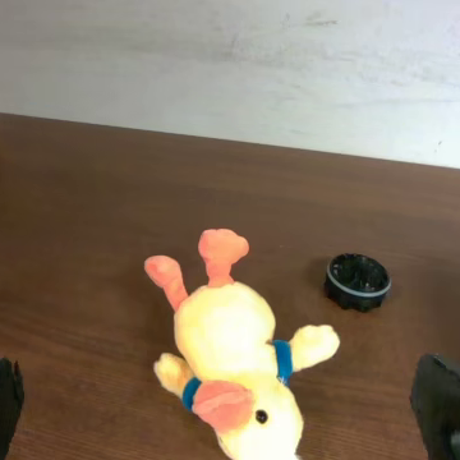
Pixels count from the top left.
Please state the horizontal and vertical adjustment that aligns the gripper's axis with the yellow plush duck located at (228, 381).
right: 5 mm; down: 102 mm
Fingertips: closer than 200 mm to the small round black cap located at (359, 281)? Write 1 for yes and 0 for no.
0
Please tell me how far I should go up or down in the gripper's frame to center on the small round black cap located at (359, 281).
down: 122 mm
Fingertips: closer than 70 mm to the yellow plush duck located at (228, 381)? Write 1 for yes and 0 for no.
0
